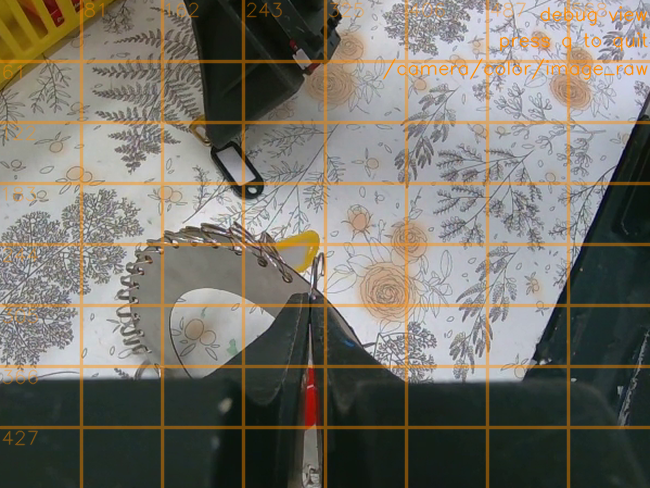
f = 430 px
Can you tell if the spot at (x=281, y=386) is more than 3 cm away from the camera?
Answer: Yes.
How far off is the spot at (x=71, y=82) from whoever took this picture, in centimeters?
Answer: 29.8
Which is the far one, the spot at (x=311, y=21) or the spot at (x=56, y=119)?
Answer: spot at (x=56, y=119)
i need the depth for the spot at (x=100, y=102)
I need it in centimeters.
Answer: 29.7
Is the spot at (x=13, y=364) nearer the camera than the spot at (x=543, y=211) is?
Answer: Yes.
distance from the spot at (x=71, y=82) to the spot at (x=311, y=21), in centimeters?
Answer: 19.4
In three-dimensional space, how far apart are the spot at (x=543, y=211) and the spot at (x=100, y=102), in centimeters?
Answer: 33.9
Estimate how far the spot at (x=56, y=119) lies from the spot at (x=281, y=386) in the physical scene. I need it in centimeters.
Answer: 30.0
